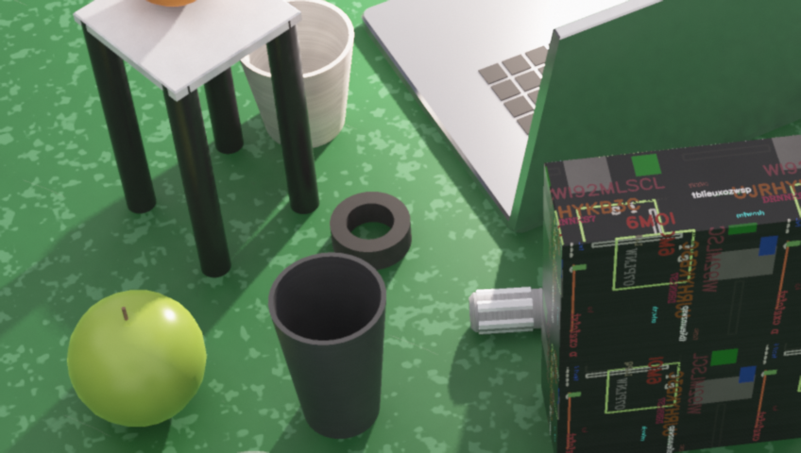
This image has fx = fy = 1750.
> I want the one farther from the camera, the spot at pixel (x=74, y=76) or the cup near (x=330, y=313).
The spot at pixel (x=74, y=76)
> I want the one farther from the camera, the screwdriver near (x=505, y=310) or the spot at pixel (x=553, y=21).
The spot at pixel (x=553, y=21)
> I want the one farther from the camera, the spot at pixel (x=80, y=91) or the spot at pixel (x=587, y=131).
The spot at pixel (x=80, y=91)
